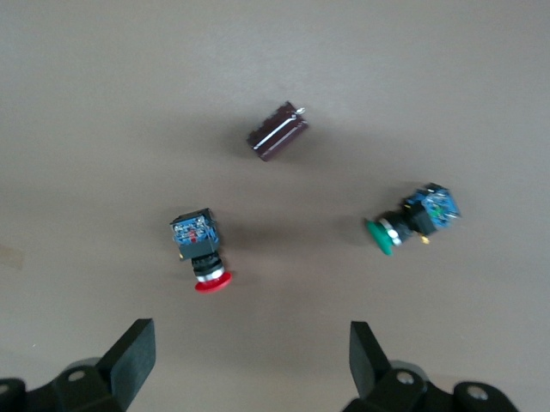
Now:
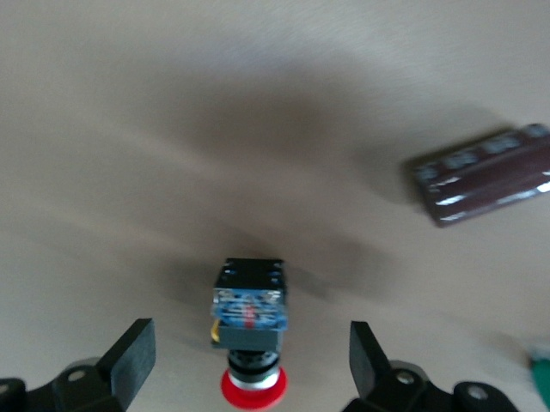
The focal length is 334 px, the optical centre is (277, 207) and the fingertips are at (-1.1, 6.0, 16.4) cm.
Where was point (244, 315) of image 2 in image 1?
[189, 235]
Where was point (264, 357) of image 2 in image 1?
[208, 258]
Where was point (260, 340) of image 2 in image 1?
[202, 247]
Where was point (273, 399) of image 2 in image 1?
[223, 282]
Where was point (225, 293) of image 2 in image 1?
[176, 226]
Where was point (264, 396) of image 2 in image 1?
[217, 282]
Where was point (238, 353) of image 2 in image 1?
[194, 260]
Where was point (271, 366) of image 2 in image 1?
[215, 264]
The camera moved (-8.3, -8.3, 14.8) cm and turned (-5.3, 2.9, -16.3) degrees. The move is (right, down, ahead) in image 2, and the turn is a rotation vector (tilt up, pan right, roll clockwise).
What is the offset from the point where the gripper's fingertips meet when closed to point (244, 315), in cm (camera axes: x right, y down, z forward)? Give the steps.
Match in image 1: (189, 235)
Lens distortion: small
With the camera's turn undone = (189, 235) rotated by (5.3, -2.9, 16.3) degrees = (171, 176)
Disparity in y = 176 - 315 = -139 px
Pixels from centre = 176 - 207 = -31 px
Depth = (focal length * move down - pixels from centre * move ahead) / disparity = (334 * (-8.3) - (-31) * 14.8) / (-139) = (-2772.2 - (-458.8)) / (-139) = -2313.4 / (-139) = 16.6 cm
Right of the camera = (x - centre x) * depth / focal length = (244 - 277) * 16.6 / 334 = -1.6 cm
Down from the camera = (y - centre y) * depth / focal length = (315 - 207) * 16.6 / 334 = 5.4 cm
Offset = (right, down, depth) - fingertips = (-1.6, 5.4, 16.6) - (-1.1, 6.0, 16.4) = (-0.5, -0.6, 0.2) cm
If I closed now, would that point be between the fingertips? yes
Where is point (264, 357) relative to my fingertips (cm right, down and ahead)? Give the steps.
Match in image 1: (208, 258)
Lens distortion: small
With the camera's turn undone = (208, 258) rotated by (5.3, -2.9, 16.3) degrees = (184, 204)
Disparity in y = 204 - 357 = -153 px
Pixels from centre = 204 - 207 = -3 px
Depth = (focal length * move down - pixels from centre * move ahead) / disparity = (334 * (-8.3) - (-3) * 14.8) / (-153) = (-2772.2 - (-44.4)) / (-153) = -2727.8 / (-153) = 17.8 cm
Right of the camera = (x - centre x) * depth / focal length = (264 - 277) * 17.8 / 334 = -0.7 cm
Down from the camera = (y - centre y) * depth / focal length = (357 - 207) * 17.8 / 334 = 8.0 cm
Offset = (right, down, depth) - fingertips = (-0.7, 8.0, 17.8) - (-1.1, 6.0, 16.4) = (0.4, 2.0, 1.4) cm
If I closed now, would that point be between the fingertips? no
